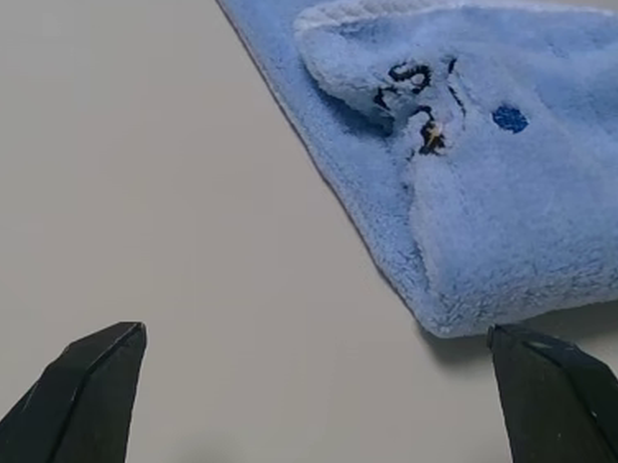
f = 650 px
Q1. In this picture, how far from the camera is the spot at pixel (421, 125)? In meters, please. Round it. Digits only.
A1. 0.17

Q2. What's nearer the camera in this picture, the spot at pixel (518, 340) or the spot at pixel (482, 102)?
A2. spot at pixel (518, 340)

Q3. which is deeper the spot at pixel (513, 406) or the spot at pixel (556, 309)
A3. spot at pixel (556, 309)

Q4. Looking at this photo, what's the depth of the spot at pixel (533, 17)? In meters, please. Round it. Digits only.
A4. 0.20

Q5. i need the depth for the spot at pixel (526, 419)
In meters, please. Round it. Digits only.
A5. 0.11

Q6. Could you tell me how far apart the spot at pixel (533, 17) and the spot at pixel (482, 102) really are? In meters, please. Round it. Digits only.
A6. 0.05

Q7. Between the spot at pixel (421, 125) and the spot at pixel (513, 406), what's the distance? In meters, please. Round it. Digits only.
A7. 0.08

